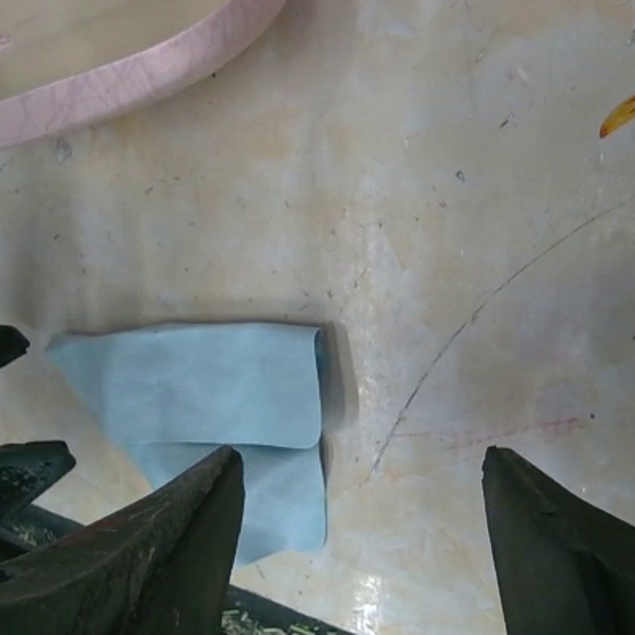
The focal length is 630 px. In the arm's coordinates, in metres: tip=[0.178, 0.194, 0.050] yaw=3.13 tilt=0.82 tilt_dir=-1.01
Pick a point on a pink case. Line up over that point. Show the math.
Pink case: at (75, 55)
Going straight down, the gripper lands at: (439, 415)
Error right in the image ≈ -0.134 m
Error up in the image ≈ 0.112 m
Image right, in the arm's axes = (cos(yaw), sin(yaw)) = (cos(3.13), sin(3.13)) = (-1.000, 0.012)
Image up, in the arm's axes = (-sin(yaw), cos(yaw)) = (-0.012, -1.000)
Move = error right × image right + error up × image up = -0.134 × (-1.000, 0.012) + 0.112 × (-0.012, -1.000) = (0.133, -0.114) m
New position = tip + move = (0.178, 0.194) + (0.133, -0.114) = (0.311, 0.080) m
Distance to move = √(0.133² + (-0.114)²) = 0.175 m
Lined up before moving (within 0.02 m)? 0.175 ≥ 0.02, so no
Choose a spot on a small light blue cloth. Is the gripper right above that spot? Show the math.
Small light blue cloth: at (176, 391)
Going straight down, the gripper lands at: (439, 415)
Error right in the image ≈ -0.096 m
Error up in the image ≈ -0.002 m
Image right, in the arm's axes = (cos(yaw), sin(yaw)) = (cos(3.13), sin(3.13)) = (-1.000, 0.012)
Image up, in the arm's axes = (-sin(yaw), cos(yaw)) = (-0.012, -1.000)
Move = error right × image right + error up × image up = -0.096 × (-1.000, 0.012) + (-0.002) × (-0.012, -1.000) = (0.096, 0.001) m
New position = tip + move = (0.178, 0.194) + (0.096, 0.001) = (0.274, 0.195) m
Distance to move = √(0.096² + 0.001²) = 0.096 m
Lined up (within 0.02 m)? 0.096 ≥ 0.02, so no
